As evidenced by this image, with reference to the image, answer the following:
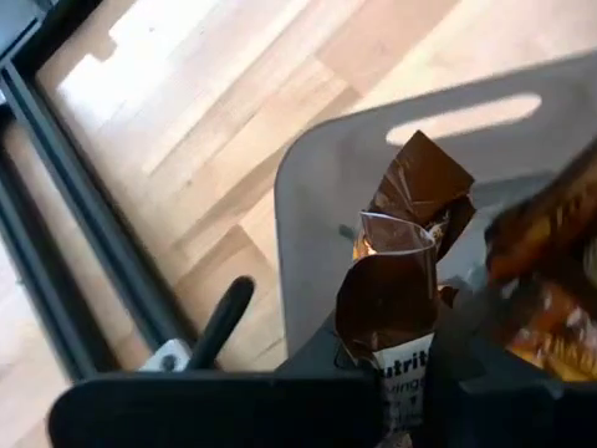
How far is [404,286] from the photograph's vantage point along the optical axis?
69 mm

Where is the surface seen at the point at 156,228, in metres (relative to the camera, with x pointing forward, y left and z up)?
(0.275, 0.093, -0.003)

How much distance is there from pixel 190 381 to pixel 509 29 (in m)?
0.246

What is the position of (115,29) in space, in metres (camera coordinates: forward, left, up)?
(0.329, 0.142, 0.152)

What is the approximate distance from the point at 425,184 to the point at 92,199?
25.1cm

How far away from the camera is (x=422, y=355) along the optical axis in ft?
0.220

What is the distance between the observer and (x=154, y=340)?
240 millimetres

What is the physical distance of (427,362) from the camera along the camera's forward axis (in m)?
0.066

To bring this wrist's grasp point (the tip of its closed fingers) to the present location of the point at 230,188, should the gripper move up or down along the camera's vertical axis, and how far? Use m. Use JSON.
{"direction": "up", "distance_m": 0.042}

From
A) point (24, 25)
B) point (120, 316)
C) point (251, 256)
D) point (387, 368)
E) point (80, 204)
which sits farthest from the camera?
point (24, 25)

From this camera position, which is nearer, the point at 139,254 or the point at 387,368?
the point at 387,368

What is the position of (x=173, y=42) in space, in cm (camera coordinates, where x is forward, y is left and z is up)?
(30.2, 9.0, 13.2)

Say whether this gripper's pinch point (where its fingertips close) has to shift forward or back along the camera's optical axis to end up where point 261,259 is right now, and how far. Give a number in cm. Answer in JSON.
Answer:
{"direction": "forward", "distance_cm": 13.3}

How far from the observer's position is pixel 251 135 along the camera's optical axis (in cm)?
26.1

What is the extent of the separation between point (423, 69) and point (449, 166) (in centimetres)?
15.5

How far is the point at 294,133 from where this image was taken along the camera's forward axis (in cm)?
24.9

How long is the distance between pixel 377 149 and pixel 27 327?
0.272 metres

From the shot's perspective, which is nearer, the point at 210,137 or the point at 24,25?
the point at 210,137

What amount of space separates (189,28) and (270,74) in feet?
0.271

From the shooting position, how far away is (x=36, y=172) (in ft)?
1.057

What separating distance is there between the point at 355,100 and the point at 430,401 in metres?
0.201

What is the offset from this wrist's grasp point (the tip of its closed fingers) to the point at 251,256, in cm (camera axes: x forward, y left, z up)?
(13.6, 4.8, 0.1)

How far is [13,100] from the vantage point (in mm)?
332

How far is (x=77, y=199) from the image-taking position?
0.290 metres

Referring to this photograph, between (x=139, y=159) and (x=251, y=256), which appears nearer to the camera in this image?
(x=251, y=256)

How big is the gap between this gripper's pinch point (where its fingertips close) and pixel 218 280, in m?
0.158

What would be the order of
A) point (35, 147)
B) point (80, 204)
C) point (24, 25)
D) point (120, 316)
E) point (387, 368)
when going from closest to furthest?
1. point (387, 368)
2. point (120, 316)
3. point (80, 204)
4. point (35, 147)
5. point (24, 25)
